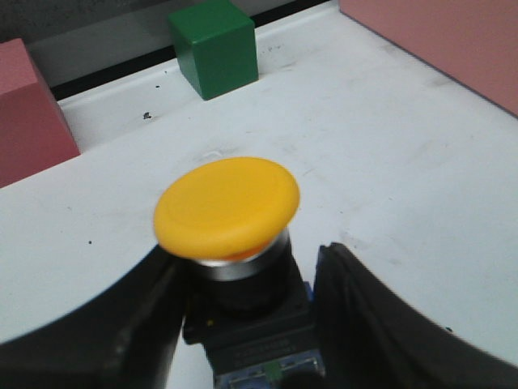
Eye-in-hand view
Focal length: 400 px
The true width of the button seen at <227, 208> is 3.7 centimeters.
From the look of it, the button seen at <227, 208> is 10.1 centimeters from the camera.
In this image, the depth of the pink cube seen at <36, 141> is roughly 24.9 centimeters.
